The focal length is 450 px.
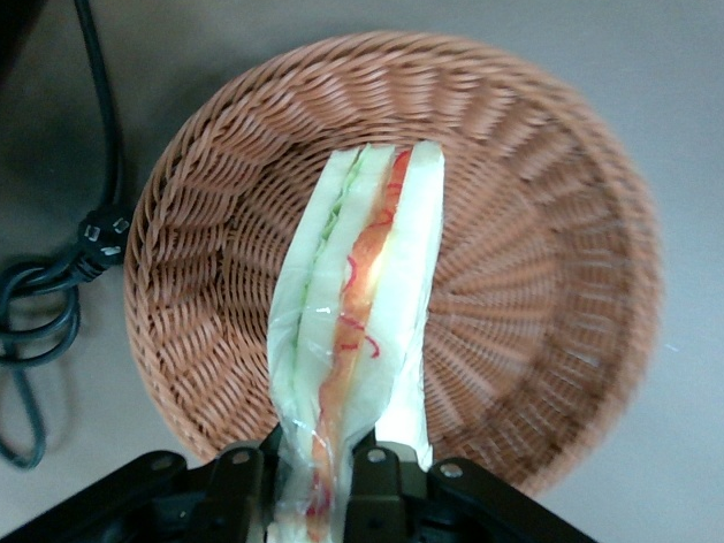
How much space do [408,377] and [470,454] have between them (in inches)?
7.44

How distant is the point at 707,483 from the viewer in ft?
1.105

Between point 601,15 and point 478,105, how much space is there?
0.316 feet

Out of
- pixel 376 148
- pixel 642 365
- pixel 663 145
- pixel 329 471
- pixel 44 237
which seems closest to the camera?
pixel 329 471

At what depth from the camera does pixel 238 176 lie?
0.842ft

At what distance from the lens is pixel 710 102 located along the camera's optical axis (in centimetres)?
26.2

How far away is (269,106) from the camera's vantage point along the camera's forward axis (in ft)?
0.730

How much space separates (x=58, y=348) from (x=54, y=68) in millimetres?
176

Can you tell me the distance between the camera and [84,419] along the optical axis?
33.0 cm

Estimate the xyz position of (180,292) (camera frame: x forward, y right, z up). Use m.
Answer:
(0.265, -0.108, -0.013)

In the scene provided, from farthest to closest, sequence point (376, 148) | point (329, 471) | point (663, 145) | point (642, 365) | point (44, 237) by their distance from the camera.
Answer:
point (44, 237), point (663, 145), point (642, 365), point (376, 148), point (329, 471)

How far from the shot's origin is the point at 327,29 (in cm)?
25.5

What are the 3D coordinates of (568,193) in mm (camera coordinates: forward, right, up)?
(246, 114, 43)

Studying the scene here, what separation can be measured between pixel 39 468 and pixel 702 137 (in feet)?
1.692

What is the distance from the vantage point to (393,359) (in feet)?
0.433

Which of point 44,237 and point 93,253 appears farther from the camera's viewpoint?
point 44,237

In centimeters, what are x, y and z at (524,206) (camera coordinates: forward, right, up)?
(26.7, 9.7, 3.9)

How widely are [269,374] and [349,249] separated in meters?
0.047

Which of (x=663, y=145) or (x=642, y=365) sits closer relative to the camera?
(x=642, y=365)

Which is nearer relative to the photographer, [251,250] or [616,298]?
[616,298]

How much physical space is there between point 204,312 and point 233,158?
0.330ft

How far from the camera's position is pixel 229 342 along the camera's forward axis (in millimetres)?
297

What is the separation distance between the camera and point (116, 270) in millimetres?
296
